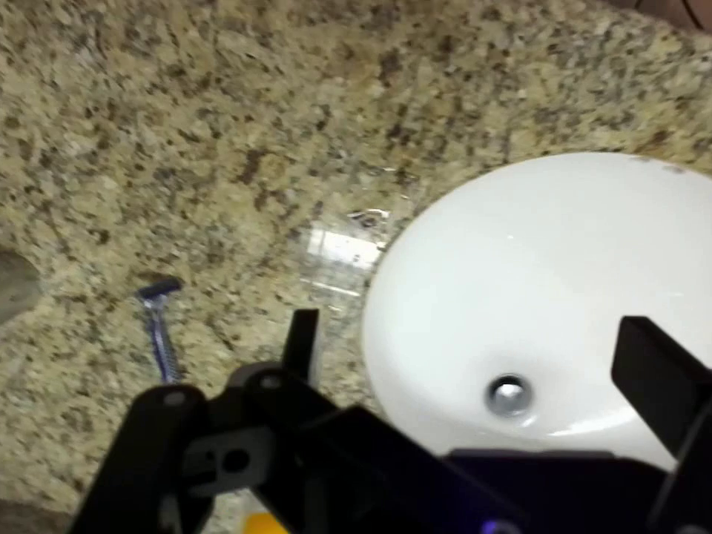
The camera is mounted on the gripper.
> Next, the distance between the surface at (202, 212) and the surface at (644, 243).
Approximately 0.374 m
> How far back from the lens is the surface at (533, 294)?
Approximately 0.467 m
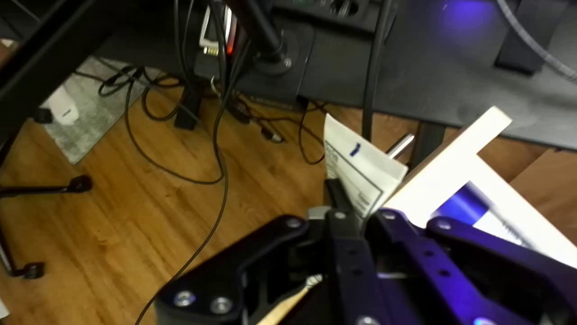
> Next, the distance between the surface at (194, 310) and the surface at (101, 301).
Approximately 1.463 m
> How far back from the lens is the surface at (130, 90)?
Approximately 1.315 m
